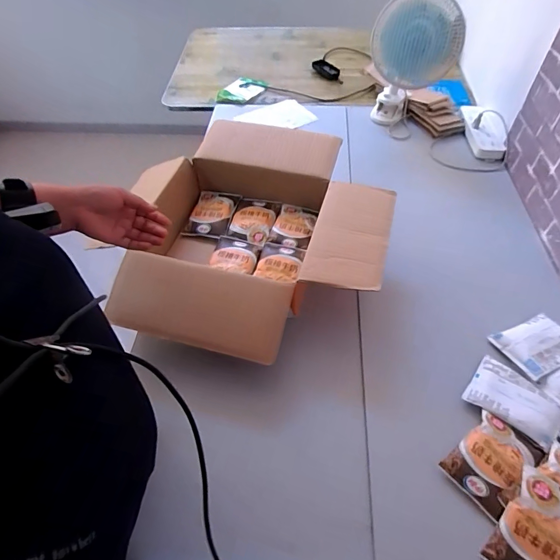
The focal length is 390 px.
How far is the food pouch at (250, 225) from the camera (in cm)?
84.2
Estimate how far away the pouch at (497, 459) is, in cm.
54.0
